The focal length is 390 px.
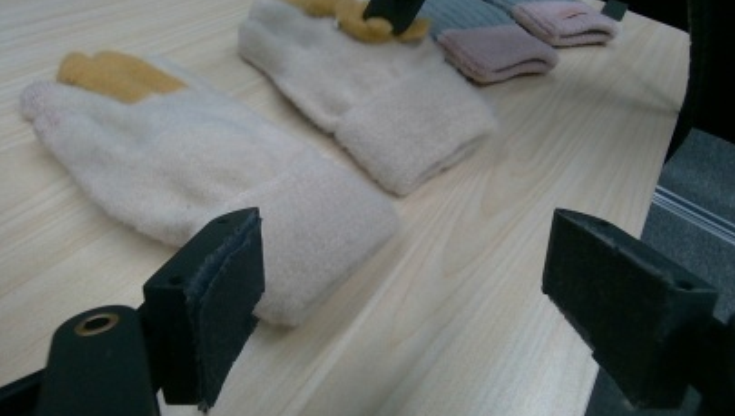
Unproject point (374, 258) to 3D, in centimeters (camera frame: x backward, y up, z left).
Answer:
(-16.8, -2.2, -0.3)

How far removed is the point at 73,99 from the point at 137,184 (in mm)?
76

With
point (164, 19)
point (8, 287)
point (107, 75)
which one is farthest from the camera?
point (164, 19)

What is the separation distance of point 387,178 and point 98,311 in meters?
0.143

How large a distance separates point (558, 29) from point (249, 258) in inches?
12.64

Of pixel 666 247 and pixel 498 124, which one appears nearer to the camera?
pixel 498 124

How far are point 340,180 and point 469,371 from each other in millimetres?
91

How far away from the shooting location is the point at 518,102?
260 mm

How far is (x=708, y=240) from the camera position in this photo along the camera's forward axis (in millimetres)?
1075

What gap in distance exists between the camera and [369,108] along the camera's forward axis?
20.5 centimetres

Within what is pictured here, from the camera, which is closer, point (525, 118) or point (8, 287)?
point (8, 287)

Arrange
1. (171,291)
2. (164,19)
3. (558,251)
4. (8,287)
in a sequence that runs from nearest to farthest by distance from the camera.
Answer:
(171,291) < (558,251) < (8,287) < (164,19)

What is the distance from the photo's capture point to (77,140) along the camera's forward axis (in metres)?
0.173

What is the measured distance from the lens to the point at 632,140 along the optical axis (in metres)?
0.249

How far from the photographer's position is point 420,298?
0.159 m

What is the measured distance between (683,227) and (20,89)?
140.4cm

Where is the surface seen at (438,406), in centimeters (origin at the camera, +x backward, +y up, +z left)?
(-13.3, -6.7, -2.4)

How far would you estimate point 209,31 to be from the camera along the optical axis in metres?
0.270

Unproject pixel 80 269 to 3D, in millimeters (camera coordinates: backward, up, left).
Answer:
(-148, -23, 109)

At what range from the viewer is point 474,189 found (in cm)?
20.2

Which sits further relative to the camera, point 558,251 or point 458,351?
point 458,351

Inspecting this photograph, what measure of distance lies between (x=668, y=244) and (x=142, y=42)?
1.270m

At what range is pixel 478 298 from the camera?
0.531 feet
